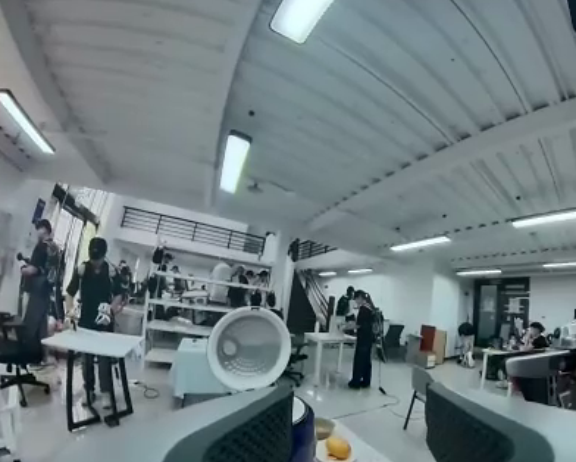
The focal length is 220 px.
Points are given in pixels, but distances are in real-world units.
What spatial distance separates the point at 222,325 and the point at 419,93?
1.955 metres

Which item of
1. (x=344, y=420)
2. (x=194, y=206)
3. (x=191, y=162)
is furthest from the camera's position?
(x=194, y=206)

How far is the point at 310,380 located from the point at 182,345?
6.539ft

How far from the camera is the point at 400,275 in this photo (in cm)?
451.5

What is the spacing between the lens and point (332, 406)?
86.80 inches

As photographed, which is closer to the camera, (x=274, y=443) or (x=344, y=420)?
(x=274, y=443)

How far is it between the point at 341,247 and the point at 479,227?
2.805 meters

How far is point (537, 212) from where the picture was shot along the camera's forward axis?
1.953m

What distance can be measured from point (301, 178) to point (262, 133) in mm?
930

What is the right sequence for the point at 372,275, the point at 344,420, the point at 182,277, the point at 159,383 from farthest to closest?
1. the point at 372,275
2. the point at 182,277
3. the point at 159,383
4. the point at 344,420

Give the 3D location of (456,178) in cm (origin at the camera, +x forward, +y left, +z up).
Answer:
(213.3, -188.8, 70.7)

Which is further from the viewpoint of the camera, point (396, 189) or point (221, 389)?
point (396, 189)

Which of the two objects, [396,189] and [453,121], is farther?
[396,189]

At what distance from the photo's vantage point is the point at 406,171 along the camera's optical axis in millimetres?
2280

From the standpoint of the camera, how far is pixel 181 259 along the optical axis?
3.869 metres

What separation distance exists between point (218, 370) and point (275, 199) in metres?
3.437

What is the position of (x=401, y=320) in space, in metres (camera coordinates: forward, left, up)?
(4.206, -2.467, -1.954)

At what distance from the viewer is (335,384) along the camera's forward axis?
289.1 cm

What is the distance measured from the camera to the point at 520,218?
176.1cm

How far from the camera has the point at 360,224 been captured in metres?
3.939

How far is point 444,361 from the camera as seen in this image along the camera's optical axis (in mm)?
3599

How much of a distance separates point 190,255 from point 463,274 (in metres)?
5.491

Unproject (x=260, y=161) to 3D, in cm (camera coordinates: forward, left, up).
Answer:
(293.9, 35.8, 88.2)
